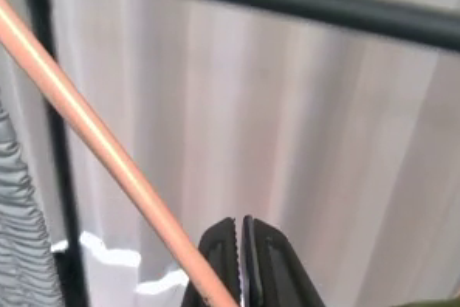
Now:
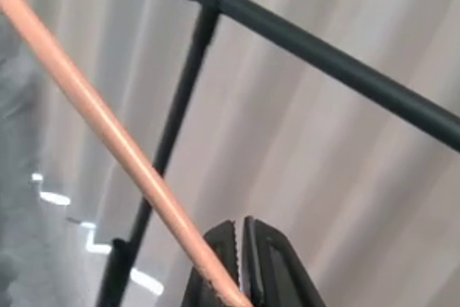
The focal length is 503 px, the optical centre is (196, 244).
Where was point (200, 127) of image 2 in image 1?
[106, 86]
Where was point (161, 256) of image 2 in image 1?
[123, 228]
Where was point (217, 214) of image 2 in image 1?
[159, 168]
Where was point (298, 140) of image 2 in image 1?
[208, 62]
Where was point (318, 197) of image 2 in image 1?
[251, 113]
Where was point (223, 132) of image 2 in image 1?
[131, 82]
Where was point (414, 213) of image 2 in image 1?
[351, 94]
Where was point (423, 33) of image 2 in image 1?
out of view
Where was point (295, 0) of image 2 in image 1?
out of view
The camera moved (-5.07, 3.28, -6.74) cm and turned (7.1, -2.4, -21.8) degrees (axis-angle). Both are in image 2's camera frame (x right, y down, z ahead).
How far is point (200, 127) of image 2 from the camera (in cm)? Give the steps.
In image 1: (106, 86)
Lens distortion: small
Without the rotation = (106, 86) rotated by (-7.1, 2.4, 21.8) degrees = (181, 134)
Parallax in x = 181 − 200 = -19 px
Pixels from centre = 181 − 196 = -15 px
Depth = (focal length × move right − pixels from centre × move ahead) ÷ parallax = (503 × (-5.07) − (-15) × (-6.74)) ÷ (-19) = (-2550.21 − 101.1) ÷ (-19) = -2651.31 ÷ (-19) = 139.5 cm
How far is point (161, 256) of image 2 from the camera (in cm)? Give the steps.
In image 1: (123, 228)
Lens distortion: small
Without the rotation = (123, 228) rotated by (-7.1, 2.4, 21.8) degrees = (143, 267)
Parallax in x = 143 − 161 = -18 px
Pixels from centre = 143 − 196 = -53 px
Depth = (focal length × move right − pixels from centre × move ahead) ÷ parallax = (503 × (-5.07) − (-53) × (-6.74)) ÷ (-18) = (-2550.21 − 357.22) ÷ (-18) = -2907.43 ÷ (-18) = 161.5 cm
